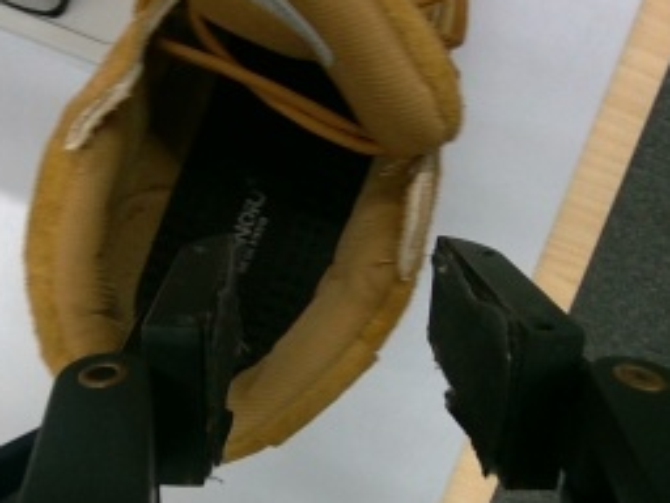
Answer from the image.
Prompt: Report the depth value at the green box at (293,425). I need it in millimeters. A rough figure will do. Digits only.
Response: No green box in view

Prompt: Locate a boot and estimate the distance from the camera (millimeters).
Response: (98,244), 141 millimetres

